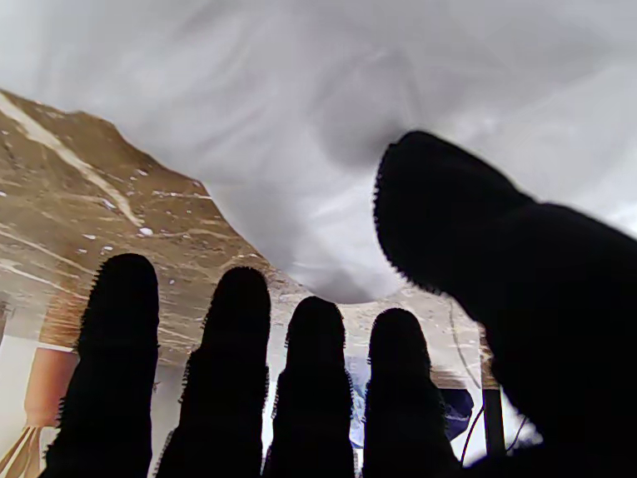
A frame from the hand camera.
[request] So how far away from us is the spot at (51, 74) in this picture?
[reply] The spot at (51, 74) sits about 3.6in away.
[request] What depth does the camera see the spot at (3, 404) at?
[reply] Close to 21.3in.
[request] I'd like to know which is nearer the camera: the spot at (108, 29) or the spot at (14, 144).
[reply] The spot at (108, 29) is closer.
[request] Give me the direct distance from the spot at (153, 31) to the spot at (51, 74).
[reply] Close to 1.1in.
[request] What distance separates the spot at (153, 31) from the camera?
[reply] 3.1in, roughly.
